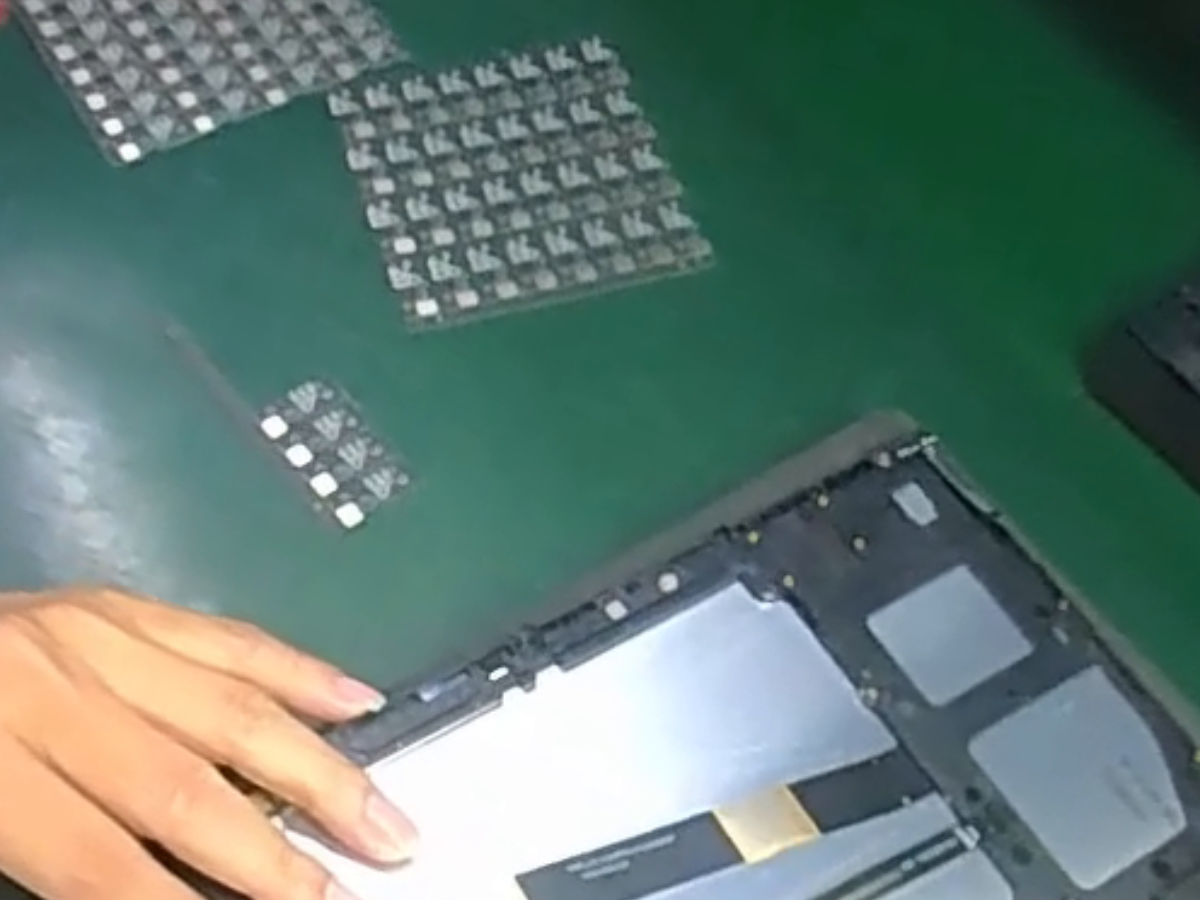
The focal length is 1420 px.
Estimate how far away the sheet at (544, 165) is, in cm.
44.2
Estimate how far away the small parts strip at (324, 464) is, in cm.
38.8
